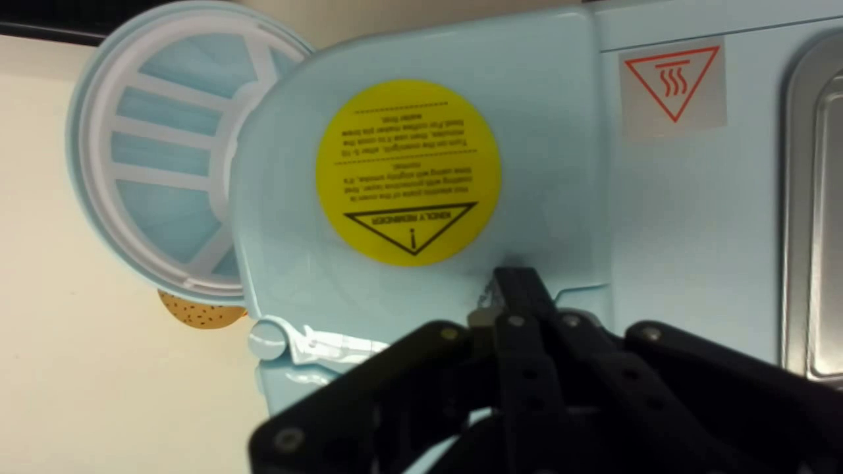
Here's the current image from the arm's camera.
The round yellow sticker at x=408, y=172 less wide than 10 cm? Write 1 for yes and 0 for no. 1
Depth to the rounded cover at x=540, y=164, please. Around 16.6 cm
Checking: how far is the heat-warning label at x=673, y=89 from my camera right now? Around 16.6 cm
